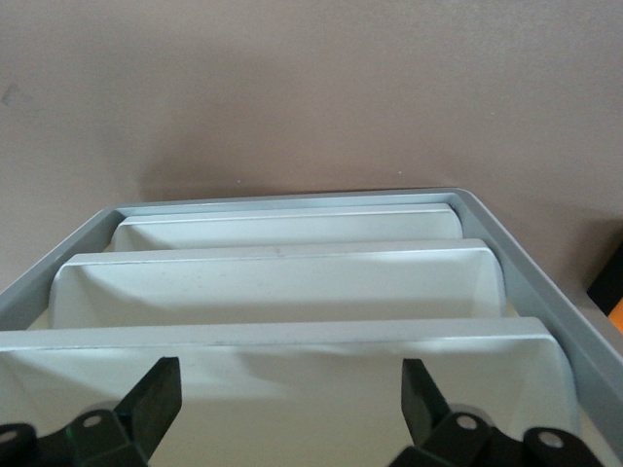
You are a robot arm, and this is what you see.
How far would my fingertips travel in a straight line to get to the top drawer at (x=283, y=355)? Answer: 0.5 in
